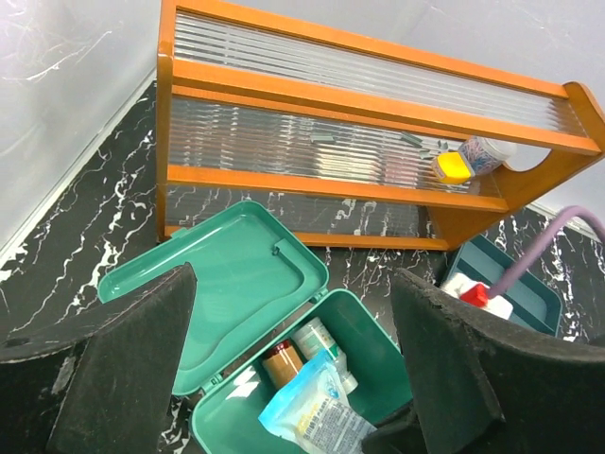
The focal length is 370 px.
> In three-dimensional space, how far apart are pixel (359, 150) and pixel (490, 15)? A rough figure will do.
About 0.35 m.
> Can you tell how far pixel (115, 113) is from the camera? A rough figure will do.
About 0.58 m.
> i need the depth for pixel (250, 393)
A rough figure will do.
About 0.45 m.
